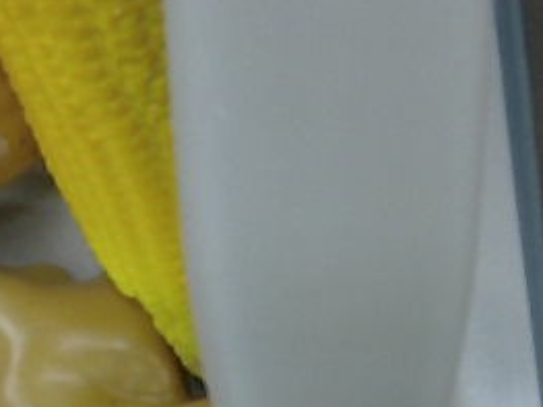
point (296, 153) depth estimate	0.102 m
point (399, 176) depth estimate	0.104 m
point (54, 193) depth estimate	0.229 m
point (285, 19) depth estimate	0.098 m
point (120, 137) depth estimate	0.170 m
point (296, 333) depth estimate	0.108 m
